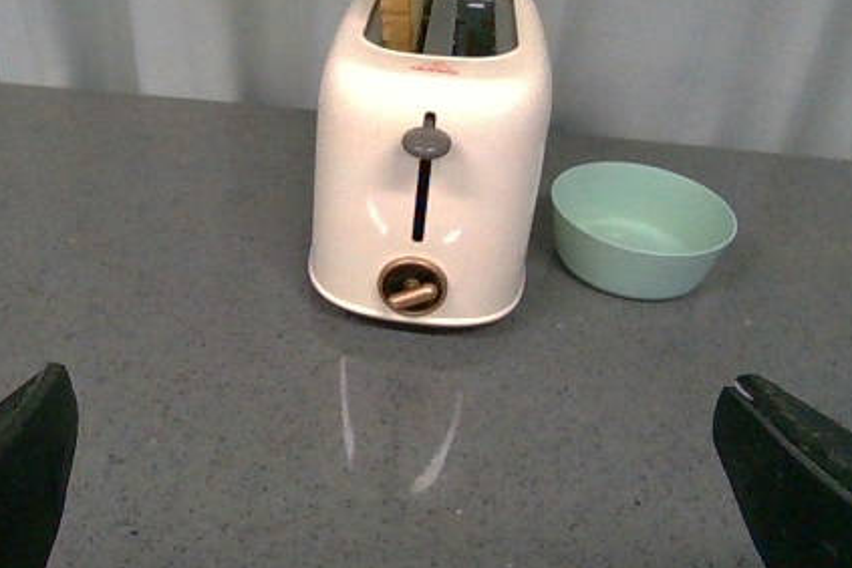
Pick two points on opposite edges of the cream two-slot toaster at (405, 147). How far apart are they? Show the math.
Real size ≈ 12.2 cm
Edges: (316, 141), (543, 158)
Size in pixels = √((543 - 316)² + (158 - 141)²) = 228 px
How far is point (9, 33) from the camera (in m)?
0.776
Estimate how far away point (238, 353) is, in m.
0.468
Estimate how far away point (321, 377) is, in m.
0.453
